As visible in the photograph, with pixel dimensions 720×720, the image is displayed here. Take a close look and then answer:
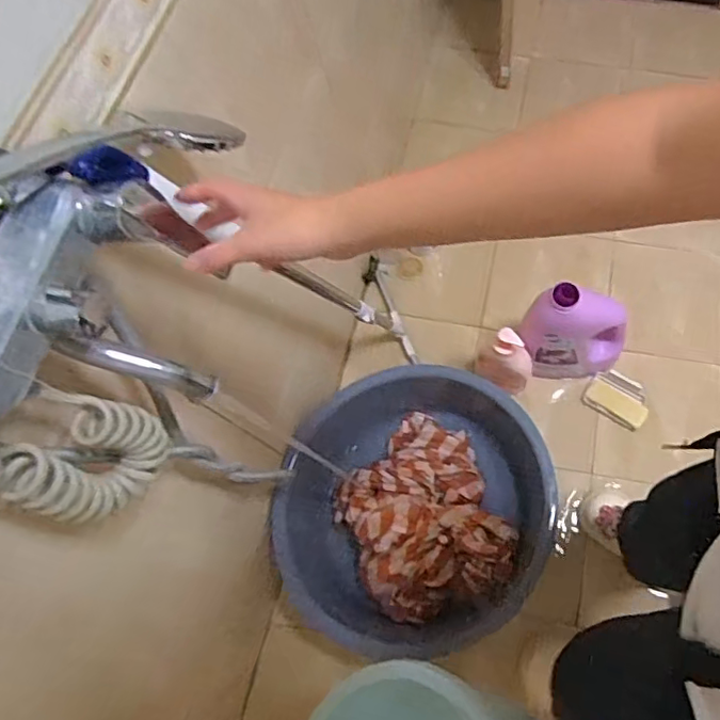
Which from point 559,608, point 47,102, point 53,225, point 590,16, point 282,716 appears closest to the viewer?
point 53,225

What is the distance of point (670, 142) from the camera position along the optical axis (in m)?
0.289

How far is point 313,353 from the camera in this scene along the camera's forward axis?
4.460ft

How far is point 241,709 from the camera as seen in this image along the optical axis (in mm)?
1206

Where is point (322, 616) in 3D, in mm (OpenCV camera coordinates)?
(-39, 424, 1099)

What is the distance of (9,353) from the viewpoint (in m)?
0.448

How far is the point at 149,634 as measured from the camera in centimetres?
103.3

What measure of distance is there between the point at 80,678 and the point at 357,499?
0.479 m

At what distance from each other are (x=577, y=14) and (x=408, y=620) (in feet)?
5.169

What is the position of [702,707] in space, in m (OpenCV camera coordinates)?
(0.261, 0.260, 0.427)

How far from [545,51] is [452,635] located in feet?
4.848

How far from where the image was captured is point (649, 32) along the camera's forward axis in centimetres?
145.8

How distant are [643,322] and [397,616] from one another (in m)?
0.824

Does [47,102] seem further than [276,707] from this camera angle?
No

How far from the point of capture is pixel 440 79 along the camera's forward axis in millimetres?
1622

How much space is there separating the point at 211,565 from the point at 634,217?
969mm

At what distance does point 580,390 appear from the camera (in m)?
1.263

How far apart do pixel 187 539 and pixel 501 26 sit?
145.7 cm

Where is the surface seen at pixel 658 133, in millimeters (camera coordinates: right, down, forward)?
(163, -124, 290)

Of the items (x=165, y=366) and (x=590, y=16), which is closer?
(x=165, y=366)

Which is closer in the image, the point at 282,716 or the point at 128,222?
the point at 128,222

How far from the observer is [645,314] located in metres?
1.301

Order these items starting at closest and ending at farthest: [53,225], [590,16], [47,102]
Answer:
[53,225]
[47,102]
[590,16]
